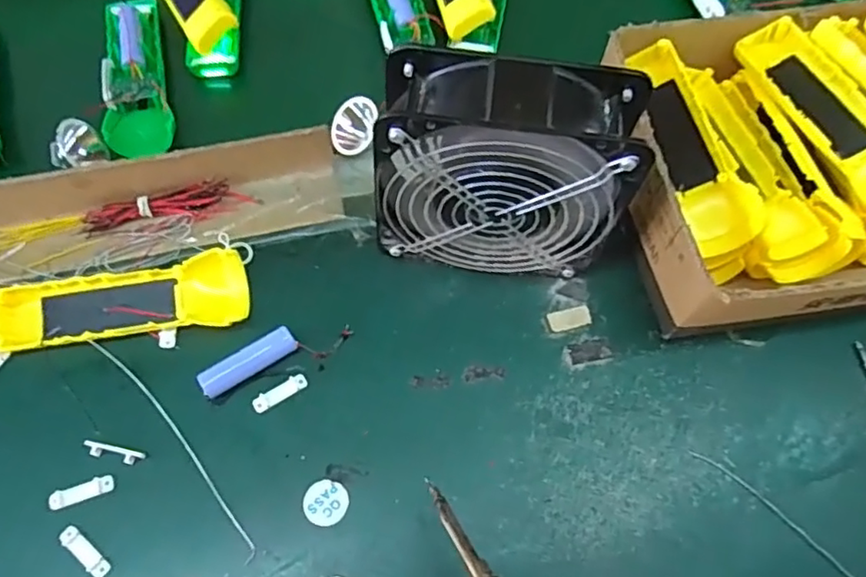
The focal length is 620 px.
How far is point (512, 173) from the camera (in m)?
0.360
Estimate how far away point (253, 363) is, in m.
0.400
